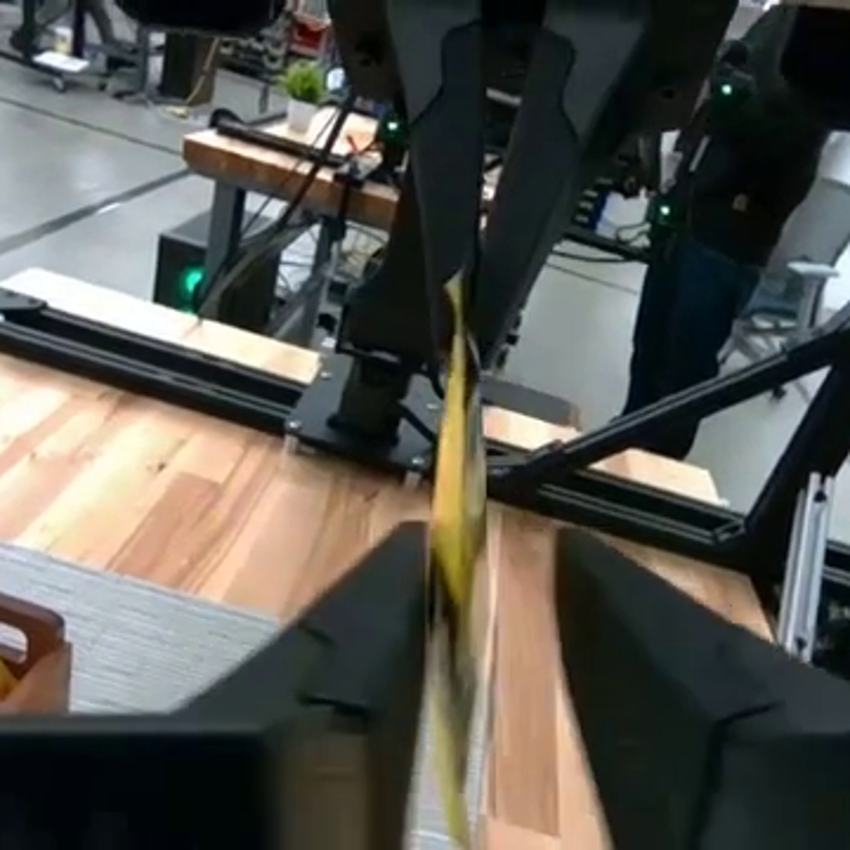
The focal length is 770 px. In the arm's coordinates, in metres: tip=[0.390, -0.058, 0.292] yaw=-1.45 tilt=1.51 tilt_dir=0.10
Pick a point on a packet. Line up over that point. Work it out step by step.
Packet: pixel (454, 473)
Going straight down, the gripper lands: below the image
Gap right in the image ~ -0.011 m
Gap up in the image ~ 0.003 m
Image right, in the arm's axes = (cos(yaw), sin(yaw)) = (cos(-1.45), sin(-1.45)) = (0.121, -0.993)
Image up, in the arm's axes = (-sin(yaw), cos(yaw)) = (0.993, 0.121)
Move = gap right * image right + gap up * image up = -0.011 * (0.121, -0.993) + 0.003 * (0.993, 0.121) = (0.002, 0.011) m
Goal = tip + move = (0.390, -0.058) + (0.002, 0.011) = (0.392, -0.047) m
Distance to move = sqrt(0.002**2 + 0.011**2) = 0.011 m
Already lined up (within 0.02 m)? 0.011 < 0.02, so yes
